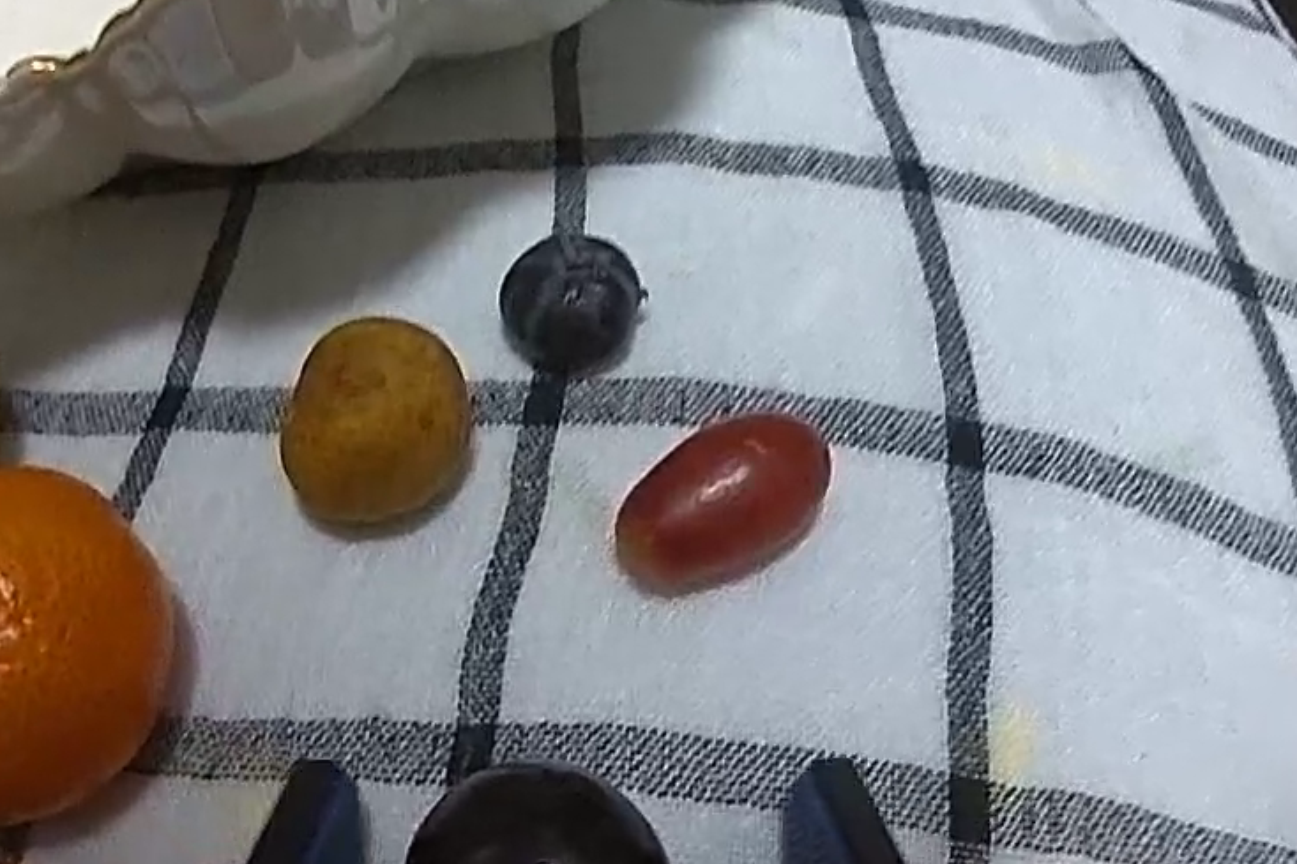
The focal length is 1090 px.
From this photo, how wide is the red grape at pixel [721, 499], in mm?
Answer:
19 millimeters.
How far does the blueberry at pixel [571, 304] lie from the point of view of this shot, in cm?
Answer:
15.5 centimeters.
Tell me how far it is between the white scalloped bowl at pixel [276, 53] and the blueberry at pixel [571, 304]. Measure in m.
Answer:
0.055 meters.
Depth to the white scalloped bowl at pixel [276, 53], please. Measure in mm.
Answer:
131 millimeters.
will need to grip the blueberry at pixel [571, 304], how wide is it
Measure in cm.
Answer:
2.2 centimeters.
